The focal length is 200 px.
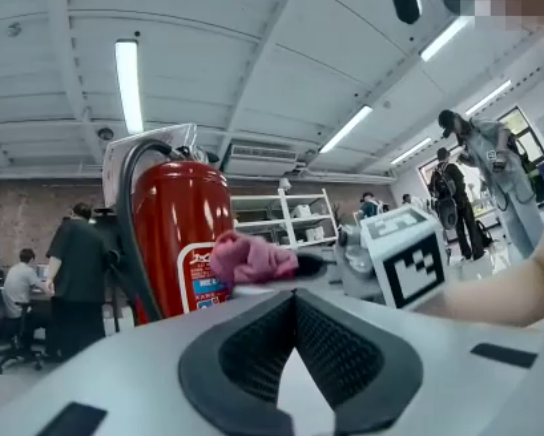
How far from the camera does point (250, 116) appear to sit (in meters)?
3.01

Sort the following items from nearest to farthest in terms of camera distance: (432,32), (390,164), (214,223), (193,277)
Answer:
(193,277), (214,223), (432,32), (390,164)

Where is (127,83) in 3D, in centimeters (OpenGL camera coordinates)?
(-153.9, 133.9, -158.3)

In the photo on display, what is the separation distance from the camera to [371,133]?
3.99m

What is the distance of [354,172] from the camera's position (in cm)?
542.4

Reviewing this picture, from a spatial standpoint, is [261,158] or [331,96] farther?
[261,158]

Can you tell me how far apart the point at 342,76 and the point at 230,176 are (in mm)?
2786

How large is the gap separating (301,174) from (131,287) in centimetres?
397.5

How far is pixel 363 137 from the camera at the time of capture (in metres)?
4.11

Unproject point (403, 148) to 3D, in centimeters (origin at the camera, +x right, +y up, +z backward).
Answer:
(357.8, 187.5, -456.6)

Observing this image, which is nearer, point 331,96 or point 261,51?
point 261,51

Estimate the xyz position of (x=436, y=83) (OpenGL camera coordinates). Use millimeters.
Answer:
(3069, 2512, -2527)

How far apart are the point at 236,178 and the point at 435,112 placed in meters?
4.76

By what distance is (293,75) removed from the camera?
2339 millimetres

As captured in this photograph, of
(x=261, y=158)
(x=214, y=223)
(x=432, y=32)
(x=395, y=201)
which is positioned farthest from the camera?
(x=395, y=201)

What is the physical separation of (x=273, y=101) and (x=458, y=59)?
339.5 cm

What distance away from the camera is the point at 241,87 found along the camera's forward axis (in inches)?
93.69

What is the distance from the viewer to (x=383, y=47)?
1.92m

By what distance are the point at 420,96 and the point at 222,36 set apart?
3722 millimetres

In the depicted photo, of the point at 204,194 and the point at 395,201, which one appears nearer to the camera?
the point at 204,194

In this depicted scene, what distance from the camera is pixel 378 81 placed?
8.335 ft

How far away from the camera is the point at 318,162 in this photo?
481.1 centimetres

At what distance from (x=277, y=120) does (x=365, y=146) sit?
102.60 inches
